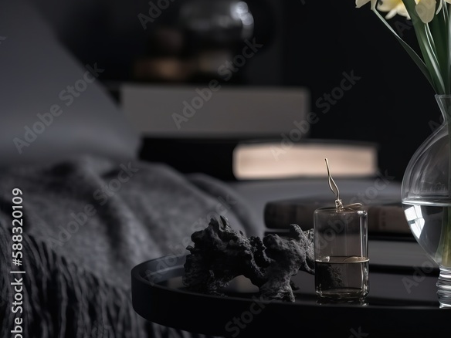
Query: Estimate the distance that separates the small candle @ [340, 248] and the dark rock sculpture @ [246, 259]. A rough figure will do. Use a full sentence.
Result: Measured point to point, the small candle @ [340, 248] and the dark rock sculpture @ [246, 259] are 0.1 metres apart.
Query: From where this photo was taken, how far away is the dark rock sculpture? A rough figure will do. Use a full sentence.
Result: In camera coordinates, the dark rock sculpture has a depth of 1.3 metres.
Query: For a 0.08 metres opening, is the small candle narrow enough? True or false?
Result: True.
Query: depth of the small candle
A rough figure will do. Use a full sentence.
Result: The range from the camera to the small candle is 1.3 metres.
